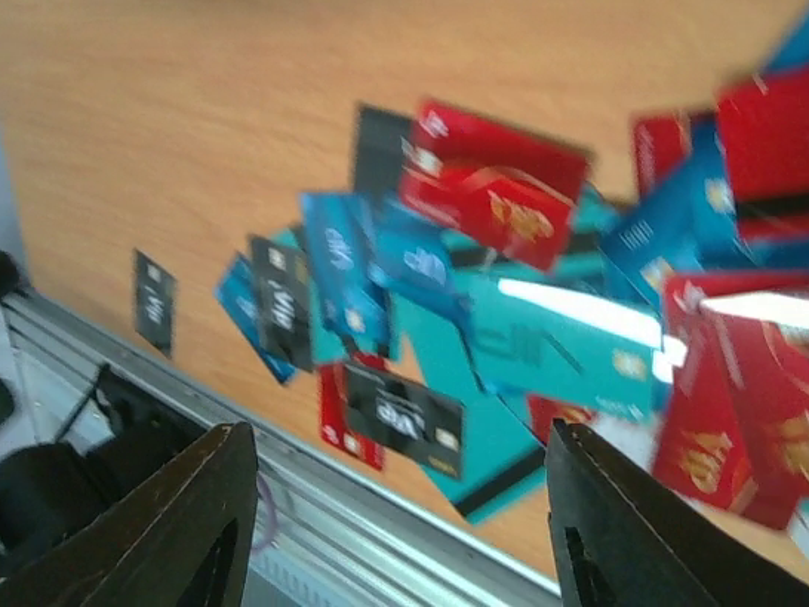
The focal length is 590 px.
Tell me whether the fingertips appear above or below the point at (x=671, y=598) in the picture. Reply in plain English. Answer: The fingertips appear above the point at (x=671, y=598) in the picture.
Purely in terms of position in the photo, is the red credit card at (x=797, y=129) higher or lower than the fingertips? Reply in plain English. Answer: In the photo, the red credit card at (x=797, y=129) appears higher than the fingertips.
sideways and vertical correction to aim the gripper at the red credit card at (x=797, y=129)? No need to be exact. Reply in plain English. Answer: 0.13 m to the right and 0.03 m up in the gripper's frame.
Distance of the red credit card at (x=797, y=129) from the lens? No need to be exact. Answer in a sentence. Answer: The camera is 0.19 m from the red credit card at (x=797, y=129).
